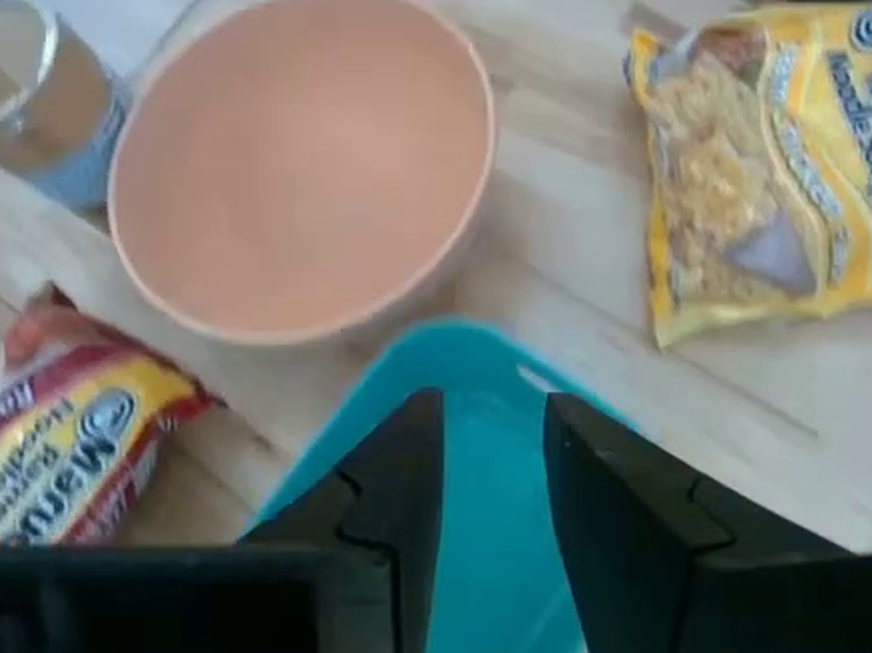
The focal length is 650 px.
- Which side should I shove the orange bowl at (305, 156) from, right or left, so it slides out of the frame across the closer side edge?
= right
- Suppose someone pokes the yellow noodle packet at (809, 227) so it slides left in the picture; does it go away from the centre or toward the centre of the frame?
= toward the centre
